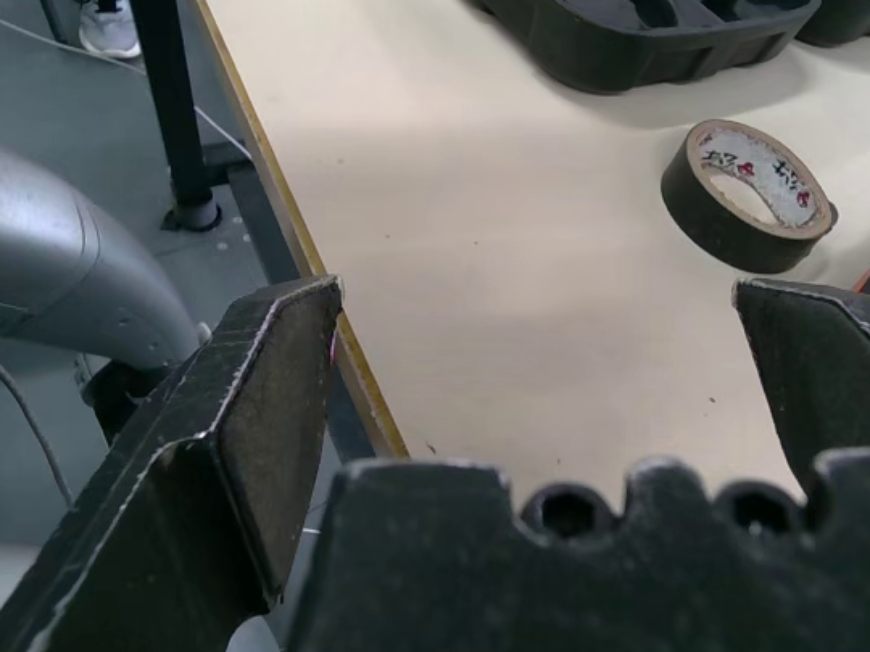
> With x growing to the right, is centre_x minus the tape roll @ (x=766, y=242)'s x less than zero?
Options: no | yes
yes
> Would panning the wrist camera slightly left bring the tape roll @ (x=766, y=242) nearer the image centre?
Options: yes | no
no
